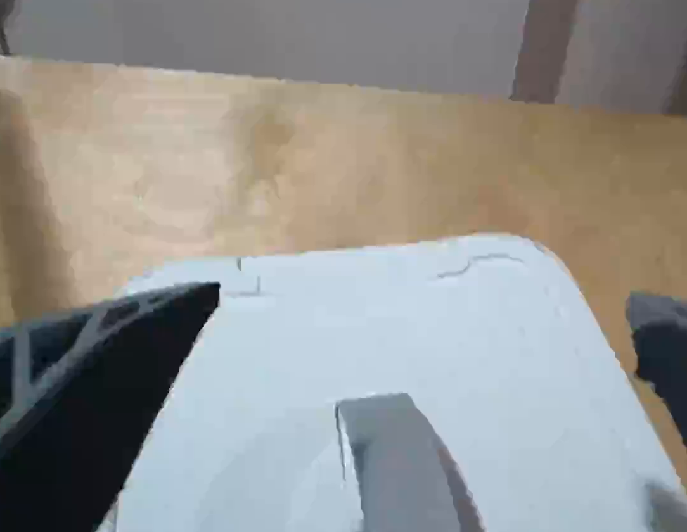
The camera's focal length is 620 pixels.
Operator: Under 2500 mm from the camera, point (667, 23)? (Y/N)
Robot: Y
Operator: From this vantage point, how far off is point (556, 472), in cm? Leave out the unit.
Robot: 23.1
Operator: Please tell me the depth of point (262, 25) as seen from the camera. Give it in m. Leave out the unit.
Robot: 1.426
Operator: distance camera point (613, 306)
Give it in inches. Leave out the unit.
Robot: 11.5
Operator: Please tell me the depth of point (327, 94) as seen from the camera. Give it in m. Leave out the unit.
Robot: 0.414
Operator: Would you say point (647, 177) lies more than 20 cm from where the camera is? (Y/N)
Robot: Y
